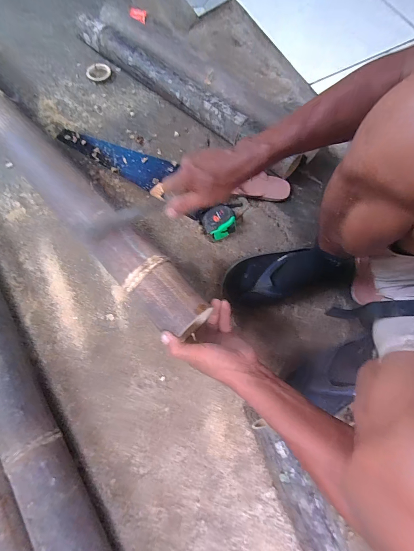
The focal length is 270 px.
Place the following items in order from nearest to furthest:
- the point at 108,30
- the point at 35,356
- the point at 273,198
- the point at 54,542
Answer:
the point at 54,542
the point at 35,356
the point at 273,198
the point at 108,30

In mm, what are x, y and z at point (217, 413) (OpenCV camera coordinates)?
(21, 277, 533)

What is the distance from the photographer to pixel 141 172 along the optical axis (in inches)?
26.58

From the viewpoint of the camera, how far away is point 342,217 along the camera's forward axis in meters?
0.300

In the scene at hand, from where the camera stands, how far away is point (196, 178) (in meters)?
0.372

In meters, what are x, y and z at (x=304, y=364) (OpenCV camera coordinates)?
(0.199, 0.180, 0.540)

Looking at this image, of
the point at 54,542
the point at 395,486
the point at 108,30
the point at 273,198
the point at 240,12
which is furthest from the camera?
the point at 240,12

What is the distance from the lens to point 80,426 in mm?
516

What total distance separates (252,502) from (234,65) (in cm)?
106.7

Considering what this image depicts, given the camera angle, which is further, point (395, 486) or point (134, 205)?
point (134, 205)

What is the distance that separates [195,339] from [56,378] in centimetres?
32.6

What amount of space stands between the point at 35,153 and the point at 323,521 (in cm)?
76.7

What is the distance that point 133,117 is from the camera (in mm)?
746

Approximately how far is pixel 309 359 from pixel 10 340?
58.0 centimetres

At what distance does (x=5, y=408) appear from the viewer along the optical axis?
1.432ft

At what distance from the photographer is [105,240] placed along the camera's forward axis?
392 millimetres

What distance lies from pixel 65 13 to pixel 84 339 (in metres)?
1.005

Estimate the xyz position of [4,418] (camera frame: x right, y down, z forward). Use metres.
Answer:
(-0.328, 0.233, 0.431)

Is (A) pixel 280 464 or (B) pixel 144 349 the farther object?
(B) pixel 144 349

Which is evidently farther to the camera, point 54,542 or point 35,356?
point 35,356

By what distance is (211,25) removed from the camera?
80.3 centimetres

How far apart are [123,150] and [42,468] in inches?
27.16

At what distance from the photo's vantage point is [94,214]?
0.406 m
